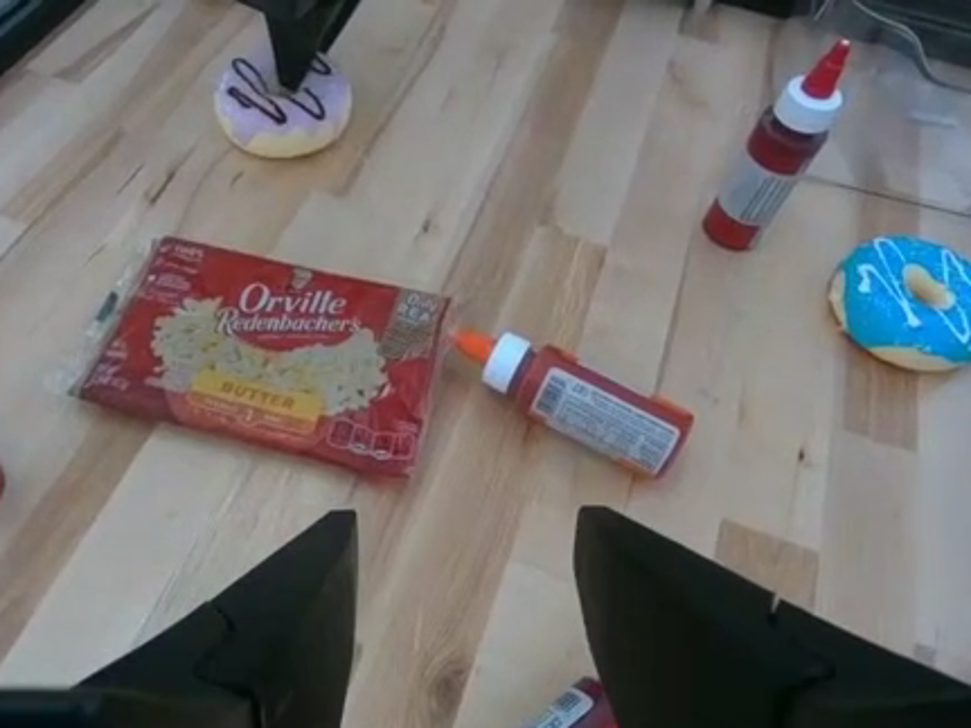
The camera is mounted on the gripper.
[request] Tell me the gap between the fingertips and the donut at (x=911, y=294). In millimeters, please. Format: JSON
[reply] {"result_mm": 390}
